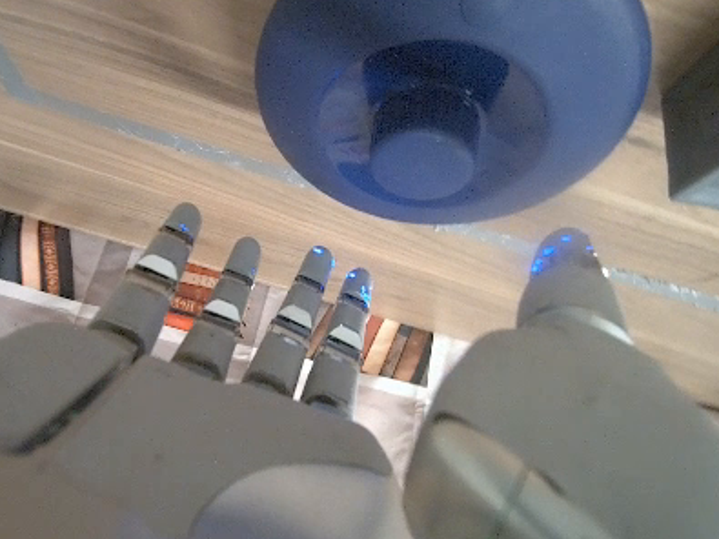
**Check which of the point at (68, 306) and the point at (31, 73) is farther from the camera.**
point at (68, 306)

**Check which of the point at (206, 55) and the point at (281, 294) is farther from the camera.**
point at (281, 294)

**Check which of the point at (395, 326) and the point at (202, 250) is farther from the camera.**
point at (395, 326)

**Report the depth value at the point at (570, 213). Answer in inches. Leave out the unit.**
12.1

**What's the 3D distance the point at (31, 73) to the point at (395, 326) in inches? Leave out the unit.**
18.5

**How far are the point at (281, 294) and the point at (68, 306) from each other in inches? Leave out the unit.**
10.7

